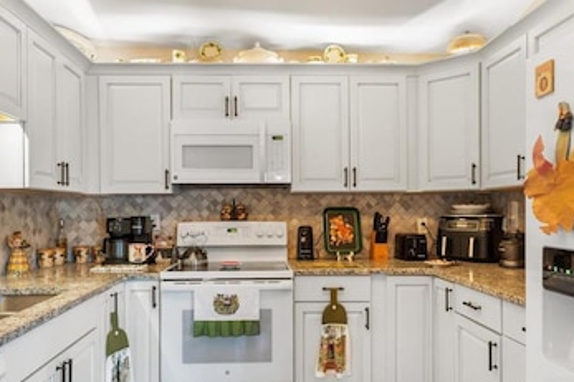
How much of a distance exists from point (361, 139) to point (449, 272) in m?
1.11

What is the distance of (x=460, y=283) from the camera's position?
246cm

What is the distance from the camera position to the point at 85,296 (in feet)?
6.80

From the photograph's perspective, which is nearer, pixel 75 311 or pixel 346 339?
pixel 75 311

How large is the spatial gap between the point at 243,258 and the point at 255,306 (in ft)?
2.13

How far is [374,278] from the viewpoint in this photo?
9.51 feet

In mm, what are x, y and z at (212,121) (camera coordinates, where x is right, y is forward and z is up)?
(-504, 3120, 462)

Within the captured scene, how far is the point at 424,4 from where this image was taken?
3.07 meters

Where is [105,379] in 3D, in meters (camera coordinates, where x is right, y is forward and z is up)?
(-0.94, 2.30, -0.98)

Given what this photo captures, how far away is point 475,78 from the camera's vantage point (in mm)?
3102

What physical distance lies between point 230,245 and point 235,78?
1178mm

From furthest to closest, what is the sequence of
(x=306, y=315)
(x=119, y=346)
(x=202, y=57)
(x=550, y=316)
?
(x=202, y=57)
(x=306, y=315)
(x=119, y=346)
(x=550, y=316)

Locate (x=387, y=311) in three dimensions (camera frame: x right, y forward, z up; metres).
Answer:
(0.63, 2.88, -0.77)

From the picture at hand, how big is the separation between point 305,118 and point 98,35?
1.63 meters

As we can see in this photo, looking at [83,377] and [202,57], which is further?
[202,57]

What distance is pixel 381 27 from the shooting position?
3331 millimetres

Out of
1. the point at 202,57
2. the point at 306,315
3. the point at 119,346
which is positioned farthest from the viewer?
the point at 202,57

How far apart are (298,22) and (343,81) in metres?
0.51

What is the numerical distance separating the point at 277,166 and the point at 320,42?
41.2 inches

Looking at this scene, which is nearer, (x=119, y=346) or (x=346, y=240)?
(x=119, y=346)

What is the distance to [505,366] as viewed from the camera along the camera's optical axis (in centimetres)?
204

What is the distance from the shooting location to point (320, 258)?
345 centimetres

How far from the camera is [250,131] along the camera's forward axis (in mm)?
3128
